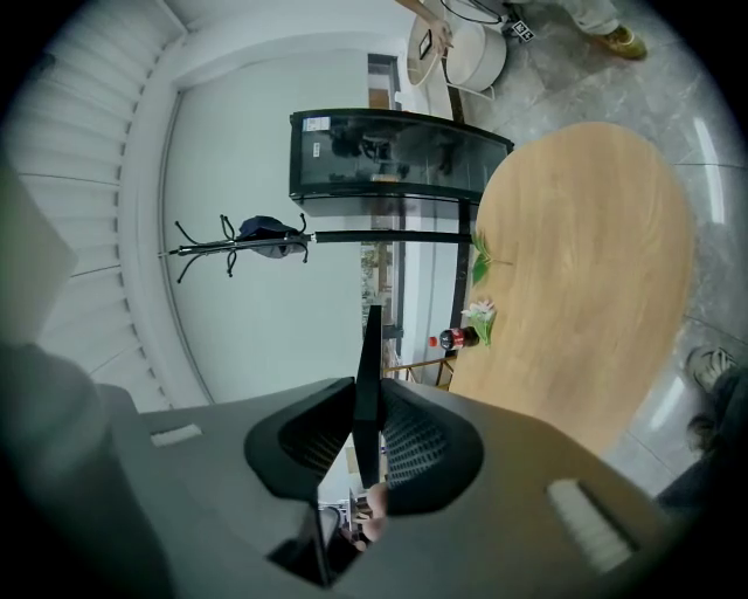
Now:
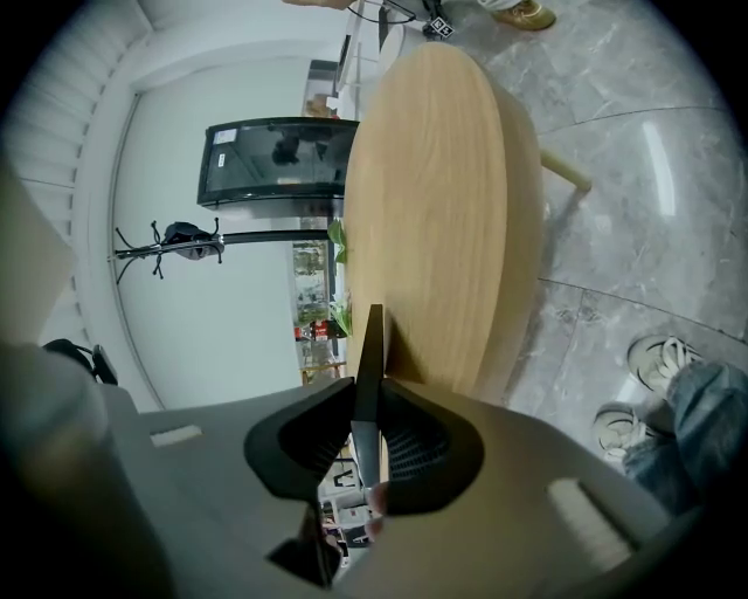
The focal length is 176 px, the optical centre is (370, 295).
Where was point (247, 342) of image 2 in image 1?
[312, 341]
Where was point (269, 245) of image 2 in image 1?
[341, 244]
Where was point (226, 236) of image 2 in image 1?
[318, 234]
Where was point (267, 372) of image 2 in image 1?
[329, 371]
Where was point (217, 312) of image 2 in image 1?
[283, 312]
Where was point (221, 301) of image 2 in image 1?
[288, 300]
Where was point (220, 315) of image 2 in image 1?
[285, 314]
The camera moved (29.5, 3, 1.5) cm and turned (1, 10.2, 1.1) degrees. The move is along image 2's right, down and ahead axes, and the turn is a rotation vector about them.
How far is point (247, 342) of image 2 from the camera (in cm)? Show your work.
Match in image 1: (312, 341)
Lens distortion: too large to triangulate
Estimated depth ≈ 121.6 cm
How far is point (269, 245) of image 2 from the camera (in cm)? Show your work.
Match in image 1: (341, 244)
Lens distortion: too large to triangulate
Estimated depth ≈ 112.1 cm
